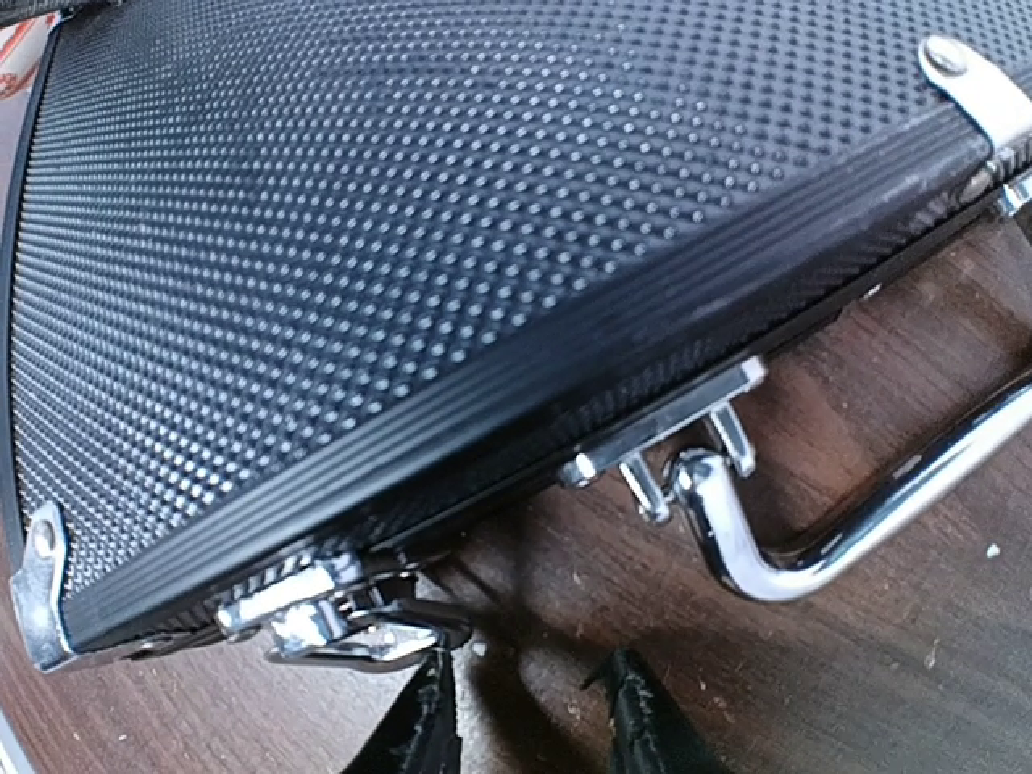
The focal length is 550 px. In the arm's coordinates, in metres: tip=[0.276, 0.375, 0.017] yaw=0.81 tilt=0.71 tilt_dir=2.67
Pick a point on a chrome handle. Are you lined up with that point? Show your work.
Chrome handle: at (839, 540)
Where the gripper would land if lowered vertically: (539, 669)
Offset right in the picture ≈ 0.056 m
Offset up in the picture ≈ 0.023 m
Picture right, in the arm's axes = (cos(yaw), sin(yaw)) = (cos(0.81), sin(0.81)) = (0.689, 0.724)
Picture up, in the arm's axes = (-sin(yaw), cos(yaw)) = (-0.724, 0.689)
Move = offset right × picture right + offset up × picture up = 0.056 × (0.689, 0.724) + 0.023 × (-0.724, 0.689) = (0.022, 0.056) m
New position = tip + move = (0.276, 0.375) + (0.022, 0.056) = (0.298, 0.431) m
Distance to move = √(0.022² + 0.056²) = 0.060 m
Lined up (within 0.02 m)? 0.060 ≥ 0.02, so no
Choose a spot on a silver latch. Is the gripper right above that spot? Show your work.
Silver latch: at (331, 620)
Where the gripper would land if lowered vertically: (539, 669)
Offset right in the picture ≈ -0.015 m
Offset up in the picture ≈ 0.017 m
Picture right, in the arm's axes = (cos(yaw), sin(yaw)) = (cos(0.81), sin(0.81)) = (0.689, 0.724)
Picture up, in the arm's axes = (-sin(yaw), cos(yaw)) = (-0.724, 0.689)
Move = offset right × picture right + offset up × picture up = -0.015 × (0.689, 0.724) + 0.017 × (-0.724, 0.689) = (-0.023, 0.001) m
New position = tip + move = (0.276, 0.375) + (-0.023, 0.001) = (0.253, 0.376) m
Distance to move = √((-0.023)² + 0.001²) = 0.023 m
Lined up (within 0.02 m)? 0.023 ≥ 0.02, so no
